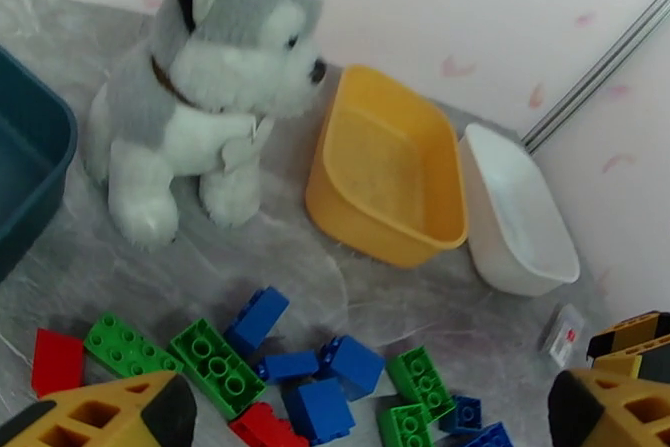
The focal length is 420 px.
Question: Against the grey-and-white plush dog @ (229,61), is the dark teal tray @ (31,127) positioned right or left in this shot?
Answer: left

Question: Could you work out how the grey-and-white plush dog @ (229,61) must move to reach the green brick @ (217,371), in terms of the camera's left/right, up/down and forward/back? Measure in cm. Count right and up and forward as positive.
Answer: [-2.9, -18.4, 4.6]

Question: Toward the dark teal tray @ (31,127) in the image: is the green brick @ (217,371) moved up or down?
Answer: up

